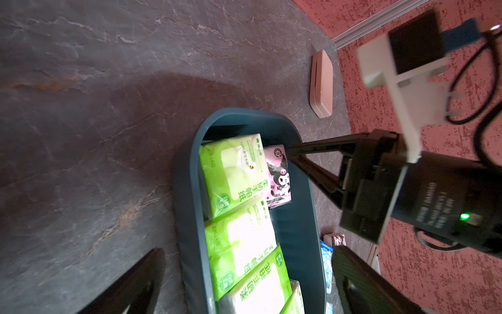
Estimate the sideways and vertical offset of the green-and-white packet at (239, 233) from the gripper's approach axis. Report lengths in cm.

left: 0.8 cm, down: 3.0 cm

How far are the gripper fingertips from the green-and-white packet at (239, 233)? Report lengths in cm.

approx 5.0 cm

